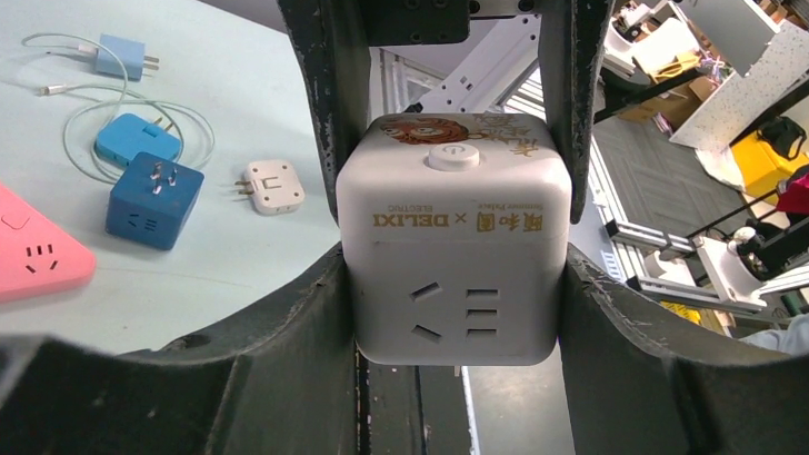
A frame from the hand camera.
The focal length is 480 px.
### An instruction says 'move ___ from the white cube adapter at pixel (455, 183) to reach the pink power strip' in the camera's view. Which word would make it wrong, right or left?
1) left 2) right
2)

### Assuming they are the same real size, which would fill more of this camera's frame, the pink power strip or the white cube adapter?
1) the pink power strip 2) the white cube adapter
2)

### A curtain drawn sideways across the camera's view hides the white cube adapter sooner than the pink power strip. Was it drawn from the left or right?
1) left 2) right
2)

### If someone denied that the pink power strip is farther from the camera than the white cube adapter, would they be wrong or right?
1) wrong 2) right
1)

### In a coordinate system for this image where y increases upward, would the white cube adapter get a higher y value than the pink power strip?
1) no 2) yes
2)

